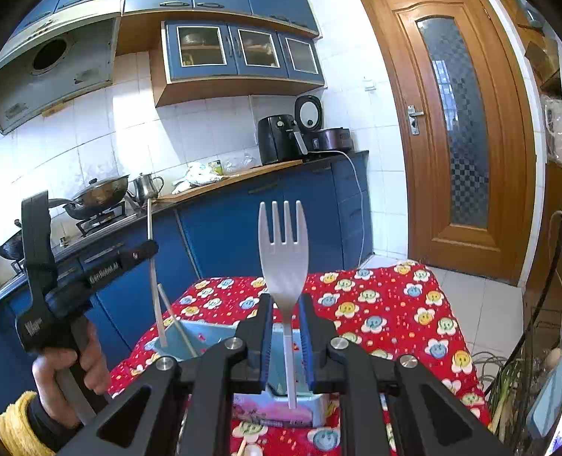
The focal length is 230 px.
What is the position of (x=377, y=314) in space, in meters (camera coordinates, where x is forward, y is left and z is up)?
(0.328, -0.157, -0.139)

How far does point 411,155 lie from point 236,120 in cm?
110.1

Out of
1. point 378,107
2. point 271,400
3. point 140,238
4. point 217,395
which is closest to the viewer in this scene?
point 217,395

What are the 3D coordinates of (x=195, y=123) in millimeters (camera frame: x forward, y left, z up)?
(1169, 499, 619)

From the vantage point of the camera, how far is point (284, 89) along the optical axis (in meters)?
1.357

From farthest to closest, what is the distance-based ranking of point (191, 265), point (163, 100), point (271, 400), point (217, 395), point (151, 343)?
point (163, 100), point (191, 265), point (151, 343), point (271, 400), point (217, 395)

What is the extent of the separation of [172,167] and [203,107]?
1.360 feet

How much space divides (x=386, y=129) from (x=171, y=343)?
1499 mm

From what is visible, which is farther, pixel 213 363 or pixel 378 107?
pixel 378 107

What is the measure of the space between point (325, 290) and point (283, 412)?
0.273 metres

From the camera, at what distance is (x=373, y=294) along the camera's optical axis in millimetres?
379

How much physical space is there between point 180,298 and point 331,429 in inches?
17.56

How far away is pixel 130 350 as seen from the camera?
24.16 inches

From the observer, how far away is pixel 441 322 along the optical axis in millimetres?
266

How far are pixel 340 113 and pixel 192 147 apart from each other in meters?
1.010

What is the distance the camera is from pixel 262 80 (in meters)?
1.111

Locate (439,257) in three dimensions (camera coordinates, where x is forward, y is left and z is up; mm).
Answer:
(1211, -1024, -176)

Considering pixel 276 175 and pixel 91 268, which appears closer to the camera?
pixel 91 268

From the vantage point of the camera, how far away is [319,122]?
59.94 inches

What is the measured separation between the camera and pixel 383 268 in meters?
0.442

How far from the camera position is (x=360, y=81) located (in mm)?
1210

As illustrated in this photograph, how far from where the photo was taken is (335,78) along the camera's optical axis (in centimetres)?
132.2

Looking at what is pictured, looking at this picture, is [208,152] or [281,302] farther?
[208,152]
